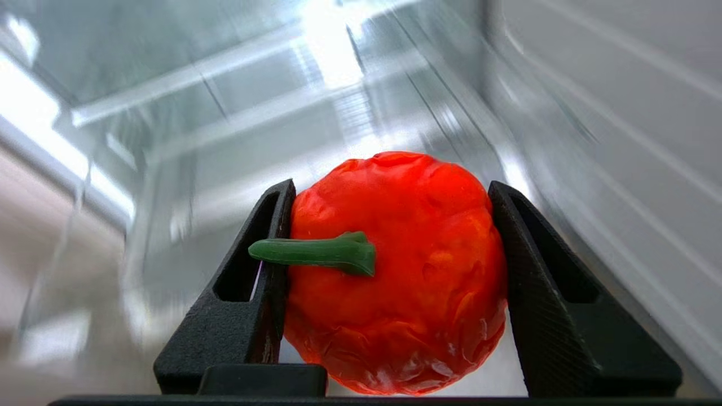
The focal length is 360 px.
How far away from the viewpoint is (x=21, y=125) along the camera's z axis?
384 millimetres

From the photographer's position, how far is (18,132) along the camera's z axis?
0.387 metres

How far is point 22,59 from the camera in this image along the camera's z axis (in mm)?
354

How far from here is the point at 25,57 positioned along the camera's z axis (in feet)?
1.161

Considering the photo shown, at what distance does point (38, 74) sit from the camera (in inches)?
14.41

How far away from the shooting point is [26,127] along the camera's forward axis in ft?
1.276
